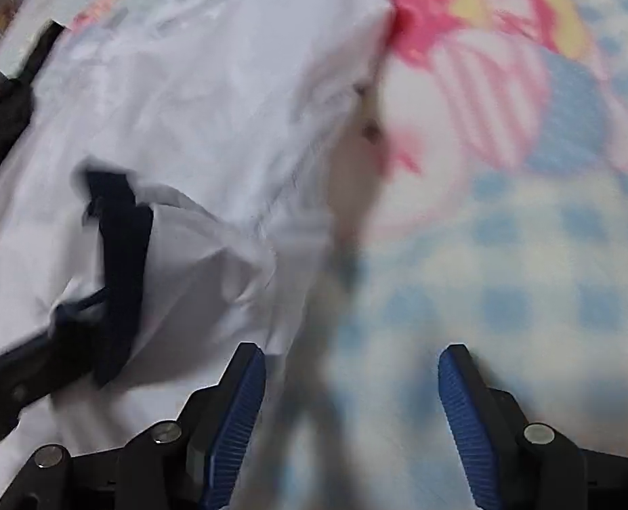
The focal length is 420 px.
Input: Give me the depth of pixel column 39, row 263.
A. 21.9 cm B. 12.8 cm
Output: A
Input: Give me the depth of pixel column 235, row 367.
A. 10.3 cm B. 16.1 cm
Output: A
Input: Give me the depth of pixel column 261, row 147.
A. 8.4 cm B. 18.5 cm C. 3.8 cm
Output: B
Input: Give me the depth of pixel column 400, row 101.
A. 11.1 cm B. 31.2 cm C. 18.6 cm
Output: C
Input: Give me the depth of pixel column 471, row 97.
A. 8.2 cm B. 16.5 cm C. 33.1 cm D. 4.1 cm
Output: B
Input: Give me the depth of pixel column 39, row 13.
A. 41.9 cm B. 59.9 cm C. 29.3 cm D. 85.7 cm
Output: D
